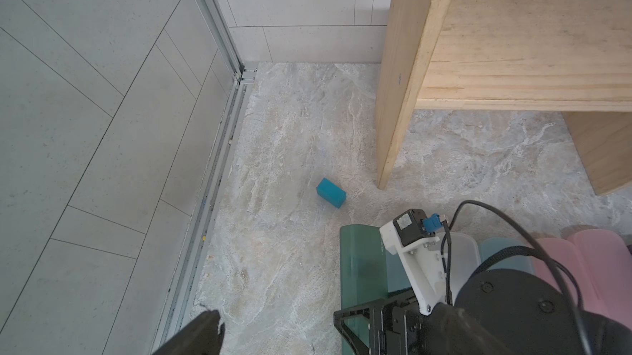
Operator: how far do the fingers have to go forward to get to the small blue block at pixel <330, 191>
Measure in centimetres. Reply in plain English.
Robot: Looking down the gripper's axis, the fingertips are behind the small blue block at pixel <330, 191> by 31 centimetres.
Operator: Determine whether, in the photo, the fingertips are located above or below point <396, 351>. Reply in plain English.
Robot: The fingertips appear above point <396, 351> in the photo.
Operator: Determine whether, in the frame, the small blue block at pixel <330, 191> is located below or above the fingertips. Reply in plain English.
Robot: In the frame, the small blue block at pixel <330, 191> is above the fingertips.
